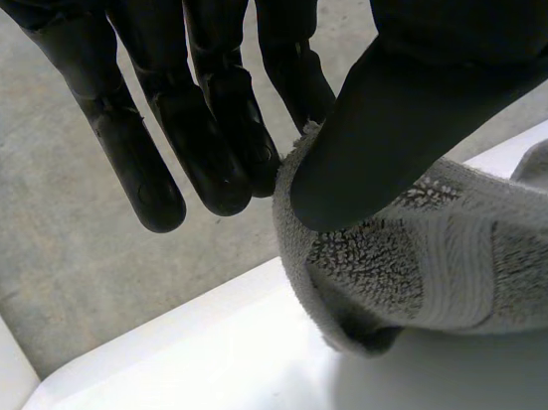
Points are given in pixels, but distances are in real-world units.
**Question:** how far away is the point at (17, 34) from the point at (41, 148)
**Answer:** About 17.0 cm.

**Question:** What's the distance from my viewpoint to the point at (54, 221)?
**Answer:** About 60.3 cm.

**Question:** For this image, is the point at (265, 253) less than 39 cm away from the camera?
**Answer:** Nope.

